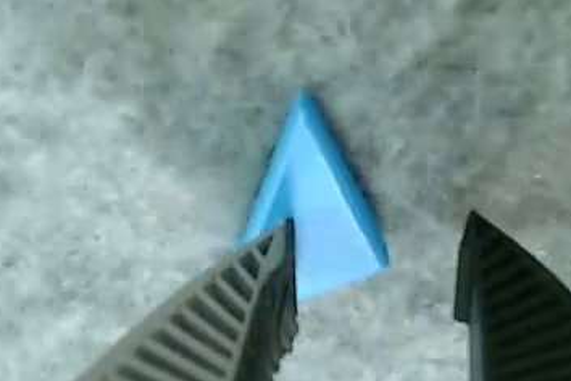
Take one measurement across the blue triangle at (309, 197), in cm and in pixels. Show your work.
True size ≈ 2.1 cm
Opposite edges: (241, 233), (356, 174)
Size in pixels = sqrt((356 - 241)^2 + (233 - 174)^2) = 129 px
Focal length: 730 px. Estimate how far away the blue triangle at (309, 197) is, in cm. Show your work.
Depth = focal length * true size / size in pixels = 730 * 2.1 / 129 = 11.9 cm
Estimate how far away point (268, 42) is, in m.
0.107
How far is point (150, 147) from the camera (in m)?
0.114
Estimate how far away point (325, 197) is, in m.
0.113
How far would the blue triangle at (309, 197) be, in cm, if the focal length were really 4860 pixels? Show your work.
Depth = focal length * true size / size in pixels = 4860 * 2.1 / 129 = 79.1 cm
